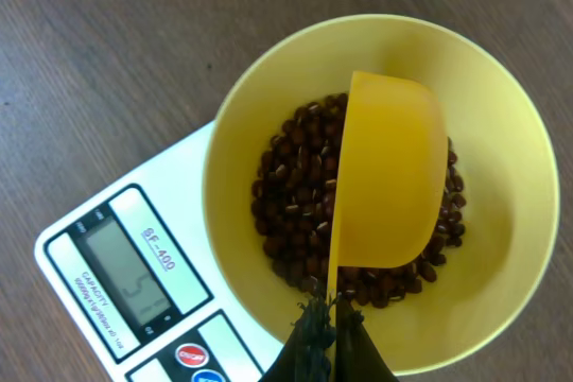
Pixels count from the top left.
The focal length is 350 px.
What should the robot do to move the pale yellow bowl seen at (432, 328) to where the yellow scoop seen at (394, 146) is? Give the distances along the camera's left/right, up/down and forward/back. I need it in cm. Count left and down and forward as positive. Answer in JSON.
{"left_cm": 1.7, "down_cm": -6.5, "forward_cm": -1.6}
If the gripper picked up the display seen at (135, 285), would it bring it closer to the camera or farther from the camera to place it at the yellow scoop seen at (394, 146)? Answer in JSON.
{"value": "closer"}
The scale seen at (170, 329) is the goal: which vertical direction on screen gets the yellow scoop seen at (394, 146) there? Answer in JSON.
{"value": "down"}
With the scale seen at (170, 329) as reference, answer right or left: where is the pale yellow bowl seen at (432, 328) in the image? Answer in JSON.
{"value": "right"}
